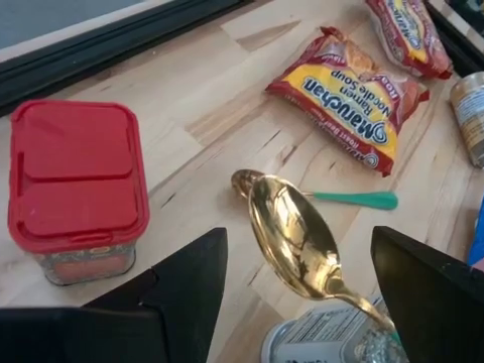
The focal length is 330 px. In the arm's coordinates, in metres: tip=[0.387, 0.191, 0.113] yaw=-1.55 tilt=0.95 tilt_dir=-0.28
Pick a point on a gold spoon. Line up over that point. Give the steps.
Gold spoon: pixel (297, 247)
Where the gripper would land: (292, 251)
Offset right in the picture: about 0.002 m
Offset up in the picture: about 0.002 m
Picture right, in the arm's axes = (cos(yaw), sin(yaw)) = (cos(-1.55), sin(-1.55)) = (0.021, -1.000)
Picture up, in the arm's axes = (-sin(yaw), cos(yaw)) = (1.000, 0.021)
Move = offset right * picture right + offset up * picture up = 0.002 * (0.021, -1.000) + 0.002 * (1.000, 0.021) = (0.002, -0.002) m
Goal = tip + move = (0.387, 0.191) + (0.002, -0.002) = (0.389, 0.189) m
Length of the move = sqrt(0.002^2 + (-0.002)^2) = 0.003 m
Lined up before the move (within 0.02 m)? 0.003 < 0.02, so yes
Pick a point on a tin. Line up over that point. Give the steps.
Tin: pixel (324, 338)
Where the gripper would land: (292, 251)
Offset right in the picture: about 0.038 m
Offset up in the picture: about -0.023 m
Picture right, in the arm's axes = (cos(yaw), sin(yaw)) = (cos(-1.55), sin(-1.55)) = (0.021, -1.000)
Picture up, in the arm's axes = (-sin(yaw), cos(yaw)) = (1.000, 0.021)
Move = offset right * picture right + offset up * picture up = 0.038 * (0.021, -1.000) + (-0.023) * (1.000, 0.021) = (-0.022, -0.038) m
Goal = tip + move = (0.387, 0.191) + (-0.022, -0.038) = (0.365, 0.153) m
Length of the move = sqrt((-0.022)^2 + (-0.038)^2) = 0.044 m
Lined up before the move (within 0.02 m)? 0.044 >= 0.02, so no
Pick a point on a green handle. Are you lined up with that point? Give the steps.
Green handle: pixel (352, 200)
Where the gripper would land: (292, 251)
Offset right in the picture: about 0.114 m
Offset up in the picture: about 0.100 m
Picture right, in the arm's axes = (cos(yaw), sin(yaw)) = (cos(-1.55), sin(-1.55)) = (0.021, -1.000)
Picture up, in the arm's axes = (-sin(yaw), cos(yaw)) = (1.000, 0.021)
Move = offset right * picture right + offset up * picture up = 0.114 * (0.021, -1.000) + 0.100 * (1.000, 0.021) = (0.102, -0.112) m
Goal = tip + move = (0.387, 0.191) + (0.102, -0.112) = (0.489, 0.079) m
Length of the move = sqrt(0.102^2 + (-0.112)^2) = 0.151 m
Lined up (within 0.02 m)? 0.151 >= 0.02, so no
